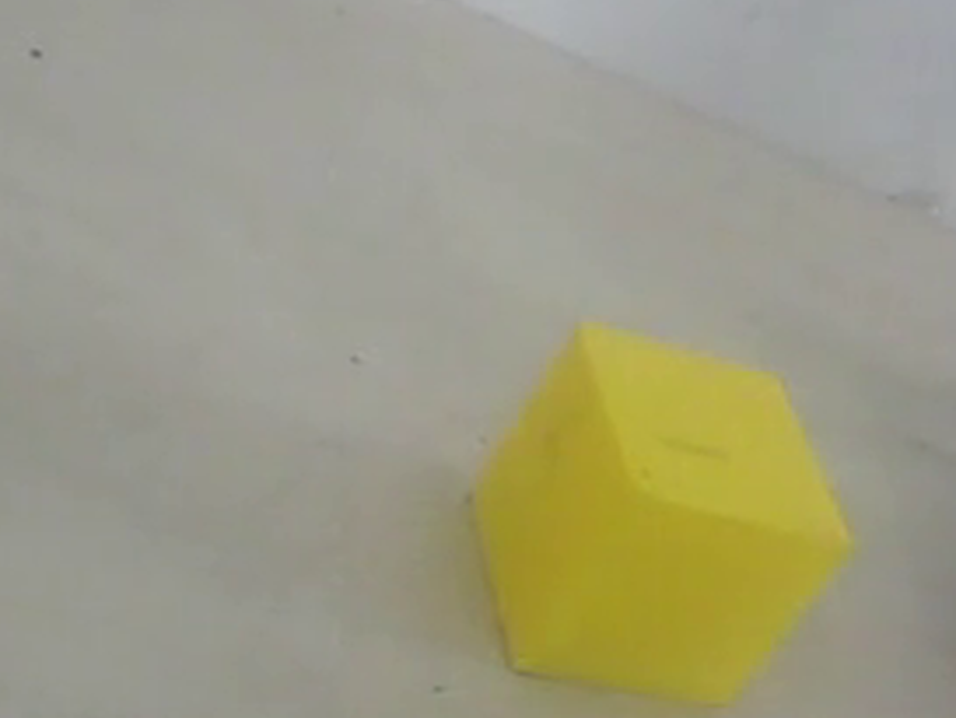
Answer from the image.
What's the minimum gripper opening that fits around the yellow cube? 93mm
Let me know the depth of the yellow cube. 363mm
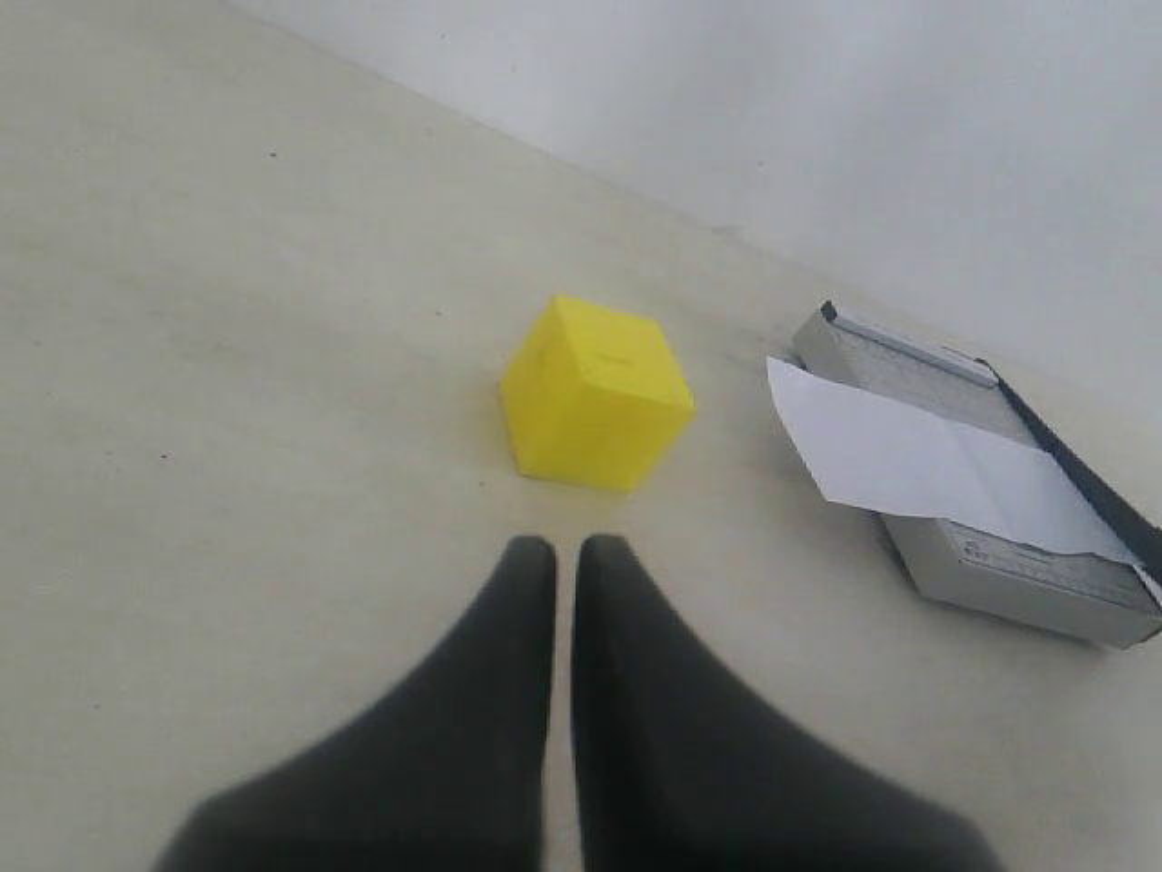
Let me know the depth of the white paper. 532mm
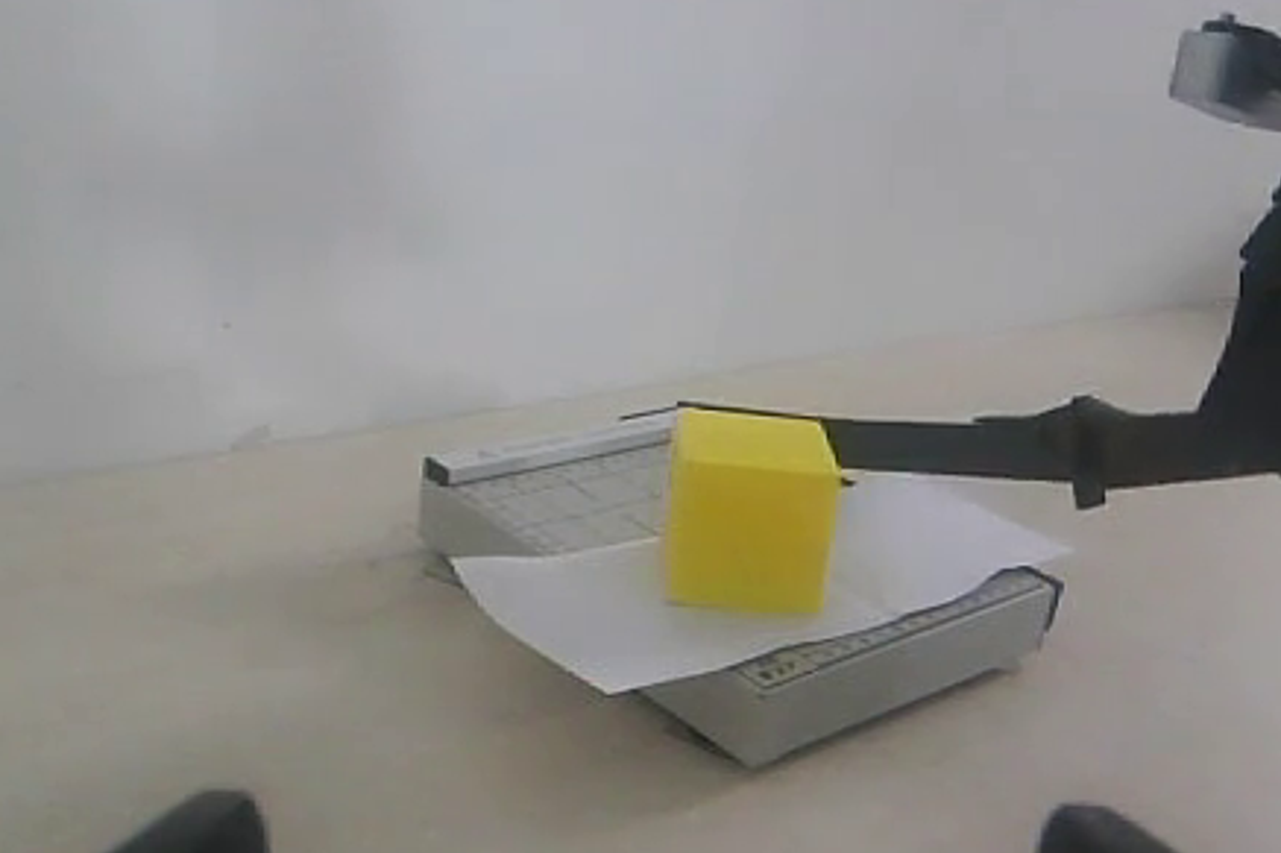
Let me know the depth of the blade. 621mm
